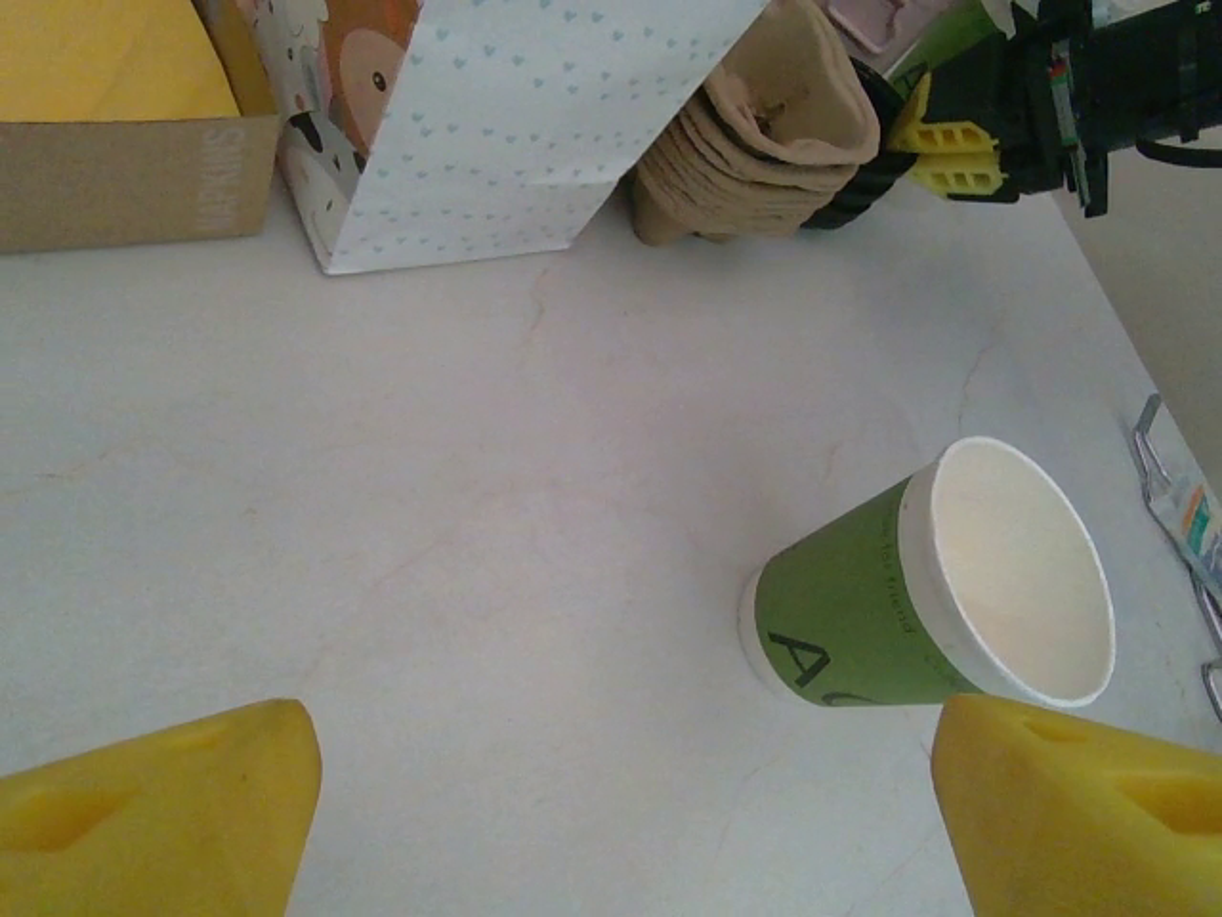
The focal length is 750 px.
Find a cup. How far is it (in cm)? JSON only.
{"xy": [884, 606], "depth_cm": 23.4}
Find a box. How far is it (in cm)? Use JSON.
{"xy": [464, 128], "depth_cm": 23.0}
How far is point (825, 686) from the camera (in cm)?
27.4
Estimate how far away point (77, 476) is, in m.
0.212
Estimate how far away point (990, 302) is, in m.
0.522
